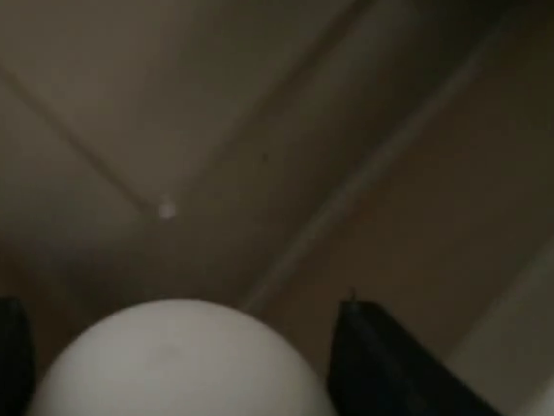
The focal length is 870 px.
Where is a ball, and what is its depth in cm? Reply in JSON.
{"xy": [179, 400], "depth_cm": 9.4}
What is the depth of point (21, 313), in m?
0.111
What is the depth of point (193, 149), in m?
0.234
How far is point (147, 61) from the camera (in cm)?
23.7
